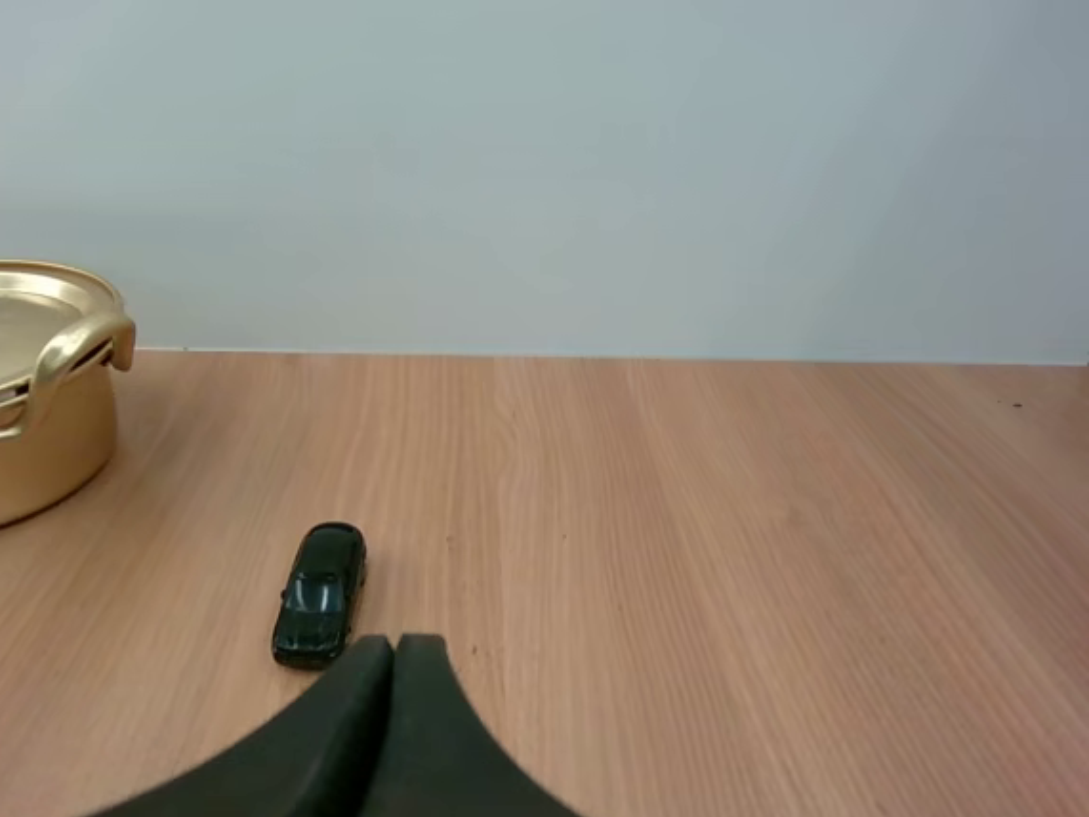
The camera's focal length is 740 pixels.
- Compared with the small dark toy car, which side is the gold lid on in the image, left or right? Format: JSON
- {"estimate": "left"}
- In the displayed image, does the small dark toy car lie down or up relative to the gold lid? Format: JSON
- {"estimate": "down"}
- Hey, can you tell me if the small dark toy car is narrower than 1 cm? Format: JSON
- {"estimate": false}
